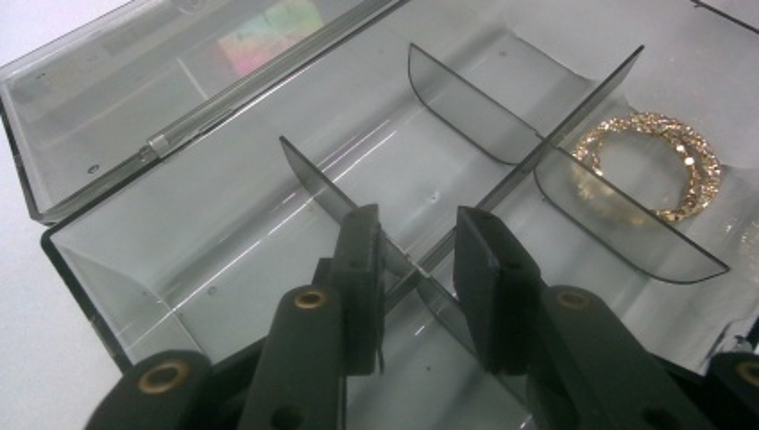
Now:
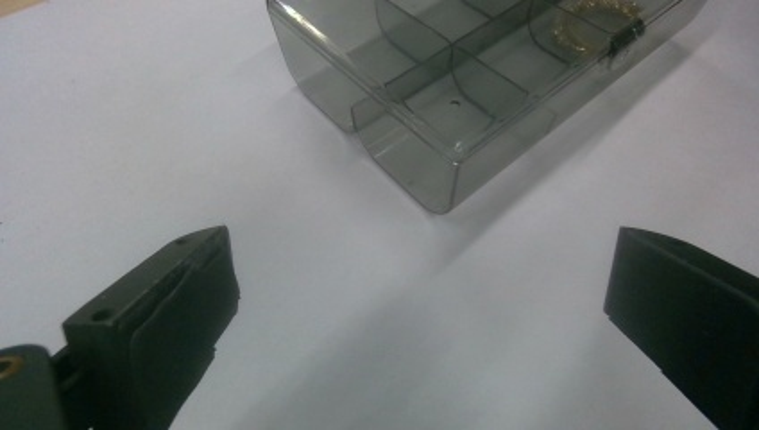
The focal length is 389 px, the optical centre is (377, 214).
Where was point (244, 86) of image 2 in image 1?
[62, 299]
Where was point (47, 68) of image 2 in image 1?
out of view
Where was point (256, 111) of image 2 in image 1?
[80, 362]
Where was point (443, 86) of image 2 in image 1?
[403, 306]
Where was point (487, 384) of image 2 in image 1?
out of view
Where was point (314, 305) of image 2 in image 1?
out of view
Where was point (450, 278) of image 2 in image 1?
out of view
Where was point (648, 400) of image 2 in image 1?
out of view
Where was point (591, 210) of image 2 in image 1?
out of view
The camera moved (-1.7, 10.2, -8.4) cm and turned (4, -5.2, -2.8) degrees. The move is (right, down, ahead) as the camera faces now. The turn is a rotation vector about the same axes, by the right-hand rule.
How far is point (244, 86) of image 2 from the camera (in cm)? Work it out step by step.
Match in image 1: (62, 299)
Lens distortion: small
Corrected for the turn = (62, 299) rotated by (-4, 5.2, 2.8) degrees = (108, 307)
Disparity in y = 307 - 86 = 221 px
Pixels from centre = 307 - 214 = 93 px
Depth = (focal length * move down - pixels from centre * move ahead) / disparity = (389 * 10.2 - 93 * (-8.4)) / 221 = (3967.8 - (-781.2)) / 221 = 4749 / 221 = 21.5 cm
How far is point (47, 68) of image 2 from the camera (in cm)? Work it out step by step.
Match in image 1: out of view, so can't triangulate
Depth: about 23.0 cm
